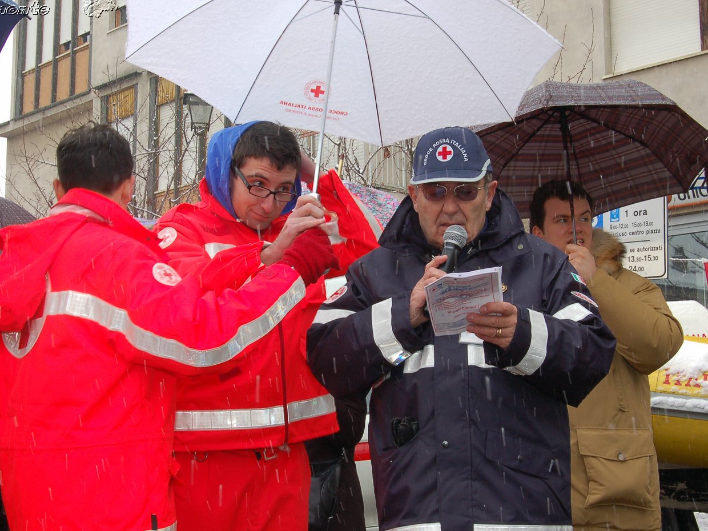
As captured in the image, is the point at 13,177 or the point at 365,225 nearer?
the point at 365,225

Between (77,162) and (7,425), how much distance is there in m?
0.95

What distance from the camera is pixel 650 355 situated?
3.98 metres

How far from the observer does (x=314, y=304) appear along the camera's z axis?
370 centimetres

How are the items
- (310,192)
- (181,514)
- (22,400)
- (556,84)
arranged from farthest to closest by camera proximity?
(556,84), (310,192), (181,514), (22,400)

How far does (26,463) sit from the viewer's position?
8.69ft

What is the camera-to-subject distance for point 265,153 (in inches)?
142

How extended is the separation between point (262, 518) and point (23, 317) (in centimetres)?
117

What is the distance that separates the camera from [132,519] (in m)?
2.59

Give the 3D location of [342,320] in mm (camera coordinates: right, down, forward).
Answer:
(-44, 202, 3208)

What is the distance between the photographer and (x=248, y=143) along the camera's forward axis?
143 inches

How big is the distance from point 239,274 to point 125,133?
589 inches

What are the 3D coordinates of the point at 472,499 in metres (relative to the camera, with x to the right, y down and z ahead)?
(0.39, 0.77, 2.85)

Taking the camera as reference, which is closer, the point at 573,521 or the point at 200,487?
the point at 200,487

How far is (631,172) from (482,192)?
1916 mm

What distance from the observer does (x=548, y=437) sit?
2977 mm

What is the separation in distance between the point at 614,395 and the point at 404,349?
1533mm

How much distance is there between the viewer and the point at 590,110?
4618 mm

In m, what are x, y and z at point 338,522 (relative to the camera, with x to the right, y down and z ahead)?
(-0.07, 1.20, 4.04)

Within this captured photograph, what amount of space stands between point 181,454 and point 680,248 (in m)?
11.7

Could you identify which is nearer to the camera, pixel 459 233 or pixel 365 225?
pixel 459 233

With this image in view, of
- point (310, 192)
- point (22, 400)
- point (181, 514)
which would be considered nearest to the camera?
point (22, 400)

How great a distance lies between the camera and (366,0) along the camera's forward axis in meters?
3.94
